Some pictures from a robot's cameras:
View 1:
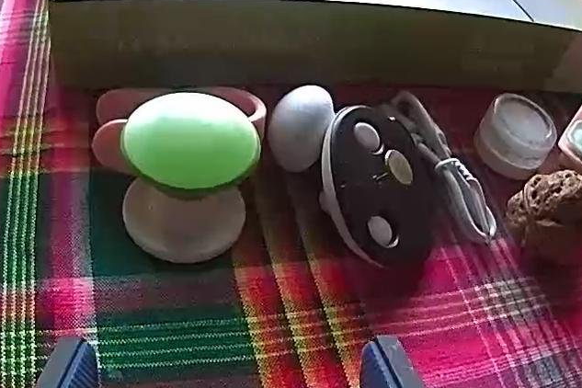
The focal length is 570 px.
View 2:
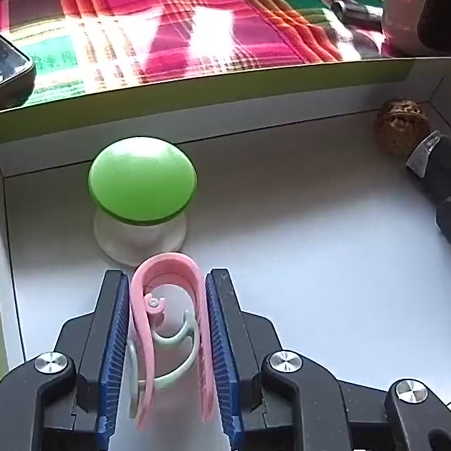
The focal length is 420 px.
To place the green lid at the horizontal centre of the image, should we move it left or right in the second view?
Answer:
Right
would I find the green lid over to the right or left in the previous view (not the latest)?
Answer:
Left
